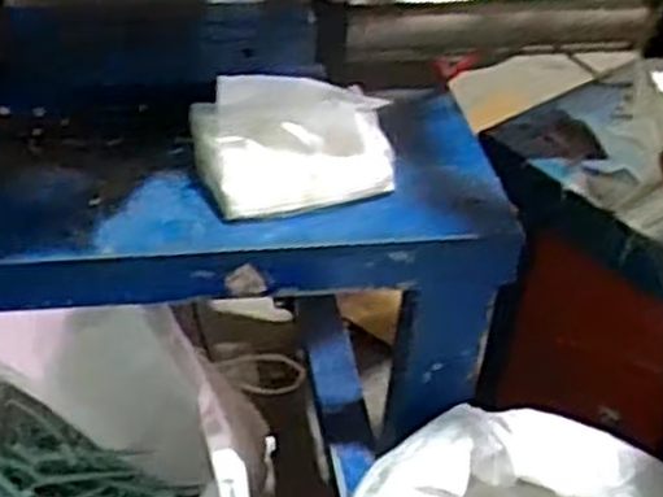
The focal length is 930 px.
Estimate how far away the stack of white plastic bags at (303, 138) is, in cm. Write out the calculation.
Edges: (194, 149), (393, 149)
True span ≈ 13.2 cm
Span in pixels = 393 − 194 = 199 px
Depth = focal length × true span / span in pixels = 930 × 13.2 / 199 = 61.7 cm
